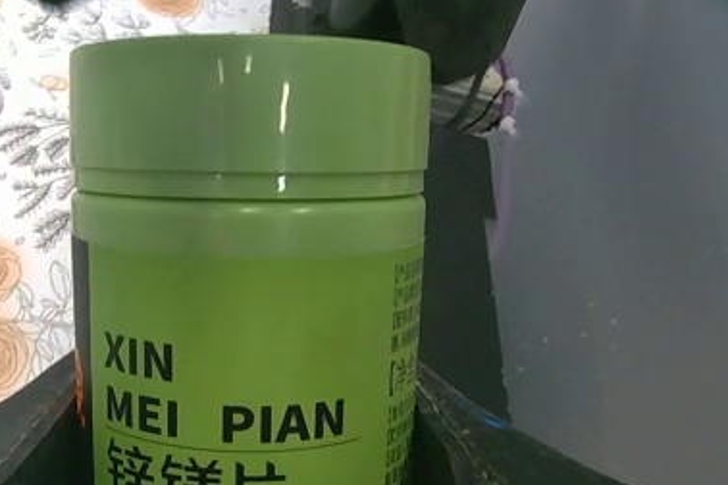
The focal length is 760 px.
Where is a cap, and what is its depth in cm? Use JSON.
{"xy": [182, 116], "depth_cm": 8.4}
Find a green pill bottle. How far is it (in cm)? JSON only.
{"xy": [251, 164], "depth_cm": 8.4}
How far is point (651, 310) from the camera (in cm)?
41.9
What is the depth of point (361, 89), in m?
0.086
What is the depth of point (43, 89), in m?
0.391
